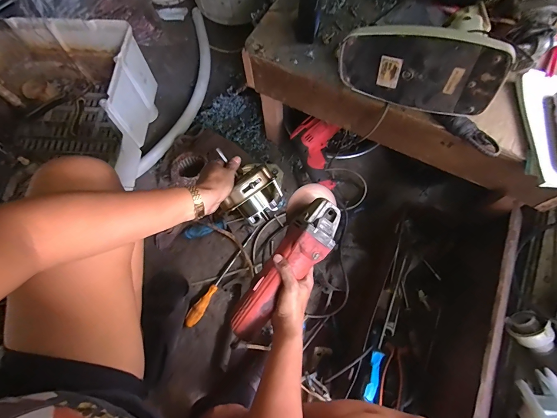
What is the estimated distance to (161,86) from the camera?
38.07 inches

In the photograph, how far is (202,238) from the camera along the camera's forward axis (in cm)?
78.6

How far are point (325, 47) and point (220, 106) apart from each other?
41.9cm

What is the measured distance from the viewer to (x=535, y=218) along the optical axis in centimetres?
56.2

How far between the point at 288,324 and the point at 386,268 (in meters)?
0.289

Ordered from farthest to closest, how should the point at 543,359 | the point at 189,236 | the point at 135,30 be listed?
the point at 135,30 → the point at 189,236 → the point at 543,359

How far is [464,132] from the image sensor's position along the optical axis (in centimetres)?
47.3

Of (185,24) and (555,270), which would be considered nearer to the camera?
(555,270)

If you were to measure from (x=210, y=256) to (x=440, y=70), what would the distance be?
62.1 centimetres

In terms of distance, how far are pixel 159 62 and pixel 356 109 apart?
76.1 centimetres

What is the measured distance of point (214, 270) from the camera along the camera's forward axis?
2.459 feet

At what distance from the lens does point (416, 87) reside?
0.466 metres

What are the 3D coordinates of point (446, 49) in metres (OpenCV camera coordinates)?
(0.229, -0.218, 0.404)

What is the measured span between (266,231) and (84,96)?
662 millimetres

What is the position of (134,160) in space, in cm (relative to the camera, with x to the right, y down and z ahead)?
(-37.8, -12.7, 77.6)

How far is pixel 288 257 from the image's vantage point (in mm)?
465

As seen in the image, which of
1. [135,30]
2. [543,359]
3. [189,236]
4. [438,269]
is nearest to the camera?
[543,359]

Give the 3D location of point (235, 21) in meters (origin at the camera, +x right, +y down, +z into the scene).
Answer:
(-0.147, -0.635, 1.006)

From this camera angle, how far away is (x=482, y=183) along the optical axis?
56.2 centimetres

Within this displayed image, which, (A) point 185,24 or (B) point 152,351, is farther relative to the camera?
(A) point 185,24

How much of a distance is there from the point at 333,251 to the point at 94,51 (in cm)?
81.4

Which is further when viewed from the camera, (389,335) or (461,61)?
(389,335)

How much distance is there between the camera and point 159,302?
67.0 cm
